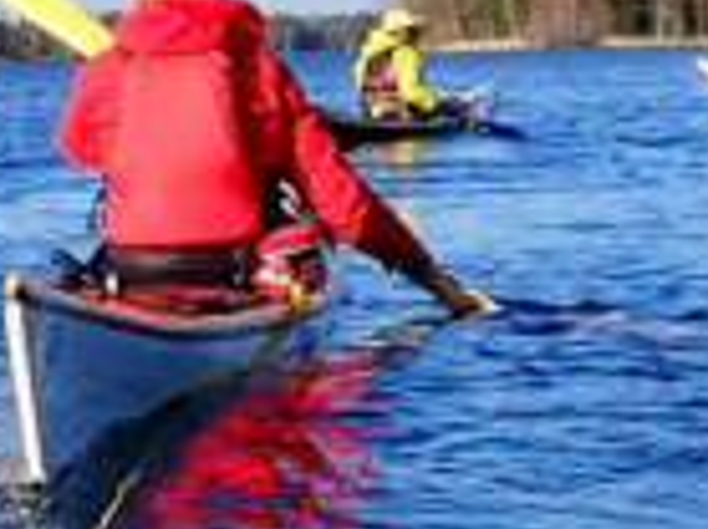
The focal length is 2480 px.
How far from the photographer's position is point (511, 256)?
20.9 m

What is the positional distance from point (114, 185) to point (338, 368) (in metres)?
2.41

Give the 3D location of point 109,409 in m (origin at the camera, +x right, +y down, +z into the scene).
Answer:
(-1.03, 0.61, 10.34)

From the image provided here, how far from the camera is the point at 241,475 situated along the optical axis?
399 inches

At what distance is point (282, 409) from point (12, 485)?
188 centimetres

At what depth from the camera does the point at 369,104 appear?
36.4m

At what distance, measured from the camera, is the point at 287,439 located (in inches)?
434

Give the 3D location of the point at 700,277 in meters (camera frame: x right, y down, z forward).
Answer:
(2.52, 0.09, 18.64)

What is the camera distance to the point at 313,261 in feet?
39.9

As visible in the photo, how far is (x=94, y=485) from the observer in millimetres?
9816

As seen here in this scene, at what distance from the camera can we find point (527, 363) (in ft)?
45.7

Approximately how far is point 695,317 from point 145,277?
18.8 ft

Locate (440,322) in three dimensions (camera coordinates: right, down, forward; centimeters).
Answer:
(52, 36, 1556)

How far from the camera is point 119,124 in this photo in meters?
11.0

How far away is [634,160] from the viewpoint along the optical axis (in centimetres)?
3488

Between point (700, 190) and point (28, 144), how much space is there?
2146 centimetres
